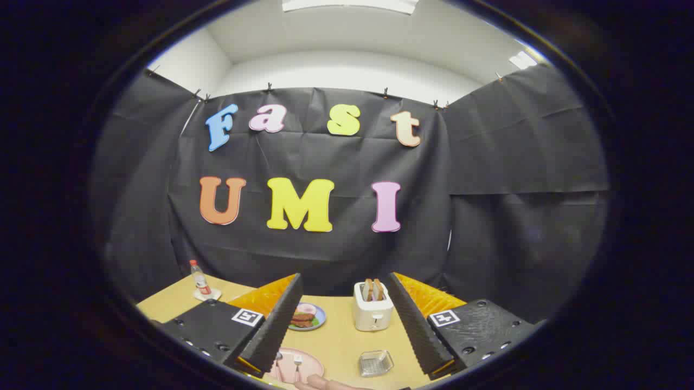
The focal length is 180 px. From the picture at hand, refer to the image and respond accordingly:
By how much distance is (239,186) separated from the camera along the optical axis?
0.779m

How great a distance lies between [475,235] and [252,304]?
3.076ft

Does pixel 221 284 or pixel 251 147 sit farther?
pixel 251 147

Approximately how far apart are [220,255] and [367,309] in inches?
32.63

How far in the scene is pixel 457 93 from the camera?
1.001 m

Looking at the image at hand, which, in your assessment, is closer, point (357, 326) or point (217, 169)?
point (357, 326)

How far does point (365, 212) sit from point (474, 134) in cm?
79.3

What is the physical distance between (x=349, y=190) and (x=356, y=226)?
20.9cm

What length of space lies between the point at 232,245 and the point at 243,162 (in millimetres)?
519

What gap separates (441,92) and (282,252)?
5.532 feet

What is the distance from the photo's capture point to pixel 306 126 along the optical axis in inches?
34.22

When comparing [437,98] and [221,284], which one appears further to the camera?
[437,98]

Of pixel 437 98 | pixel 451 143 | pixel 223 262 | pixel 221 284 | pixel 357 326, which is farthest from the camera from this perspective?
pixel 437 98

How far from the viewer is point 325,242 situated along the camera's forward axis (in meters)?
0.837

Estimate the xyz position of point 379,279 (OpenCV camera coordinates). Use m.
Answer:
(0.157, 0.521, 0.877)

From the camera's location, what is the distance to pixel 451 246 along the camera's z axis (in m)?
0.842

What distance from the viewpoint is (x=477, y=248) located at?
0.673 m

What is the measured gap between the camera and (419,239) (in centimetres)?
88.9

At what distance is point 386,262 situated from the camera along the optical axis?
89.3 cm

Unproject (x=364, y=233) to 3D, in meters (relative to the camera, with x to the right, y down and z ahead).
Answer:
(0.065, 0.199, 0.872)

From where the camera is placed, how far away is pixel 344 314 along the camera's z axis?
569 mm

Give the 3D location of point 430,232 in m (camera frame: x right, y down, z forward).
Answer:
(0.433, 0.210, 0.884)

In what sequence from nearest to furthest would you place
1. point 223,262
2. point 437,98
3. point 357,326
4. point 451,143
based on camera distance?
point 357,326 < point 223,262 < point 451,143 < point 437,98
